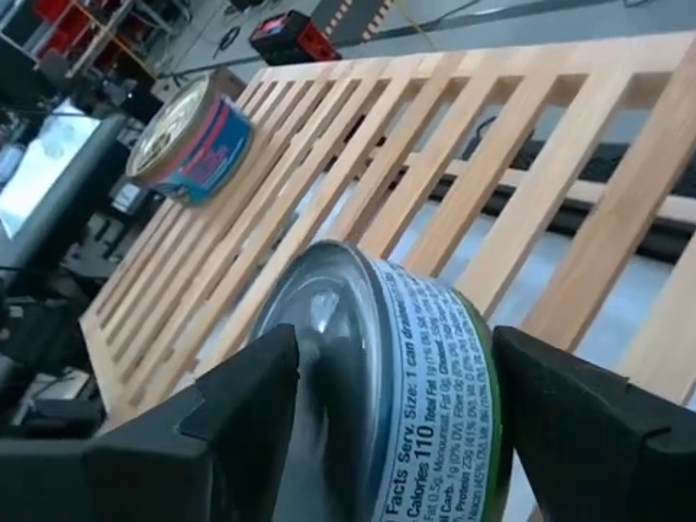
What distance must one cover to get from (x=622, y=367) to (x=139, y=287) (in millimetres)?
269

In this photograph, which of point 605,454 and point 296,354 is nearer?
point 605,454

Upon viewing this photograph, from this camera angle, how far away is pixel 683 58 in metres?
0.136

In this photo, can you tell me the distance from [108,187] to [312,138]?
25.59 inches

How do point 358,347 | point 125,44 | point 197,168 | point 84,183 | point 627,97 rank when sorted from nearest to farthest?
point 358,347, point 627,97, point 197,168, point 84,183, point 125,44

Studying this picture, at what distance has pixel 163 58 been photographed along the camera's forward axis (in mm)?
2973

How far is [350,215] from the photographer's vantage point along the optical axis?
19.6cm

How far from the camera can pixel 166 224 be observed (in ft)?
1.041

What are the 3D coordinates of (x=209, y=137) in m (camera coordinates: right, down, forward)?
(-0.079, -0.071, 0.268)

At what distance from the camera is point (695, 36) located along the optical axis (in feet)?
0.446

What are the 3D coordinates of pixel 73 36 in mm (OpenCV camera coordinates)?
(-1637, -1334, 2785)

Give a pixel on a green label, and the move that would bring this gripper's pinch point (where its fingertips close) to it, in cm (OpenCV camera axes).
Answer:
(427, 392), offset (0.2, 0.5, -2.5)

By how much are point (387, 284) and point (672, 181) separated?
3.46 inches

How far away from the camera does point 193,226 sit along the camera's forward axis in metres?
0.284

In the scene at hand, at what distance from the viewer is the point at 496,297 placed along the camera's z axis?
14.2 cm

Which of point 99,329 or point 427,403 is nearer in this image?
point 427,403

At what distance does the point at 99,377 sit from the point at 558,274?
0.262m

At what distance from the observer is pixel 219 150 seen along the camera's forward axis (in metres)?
0.272
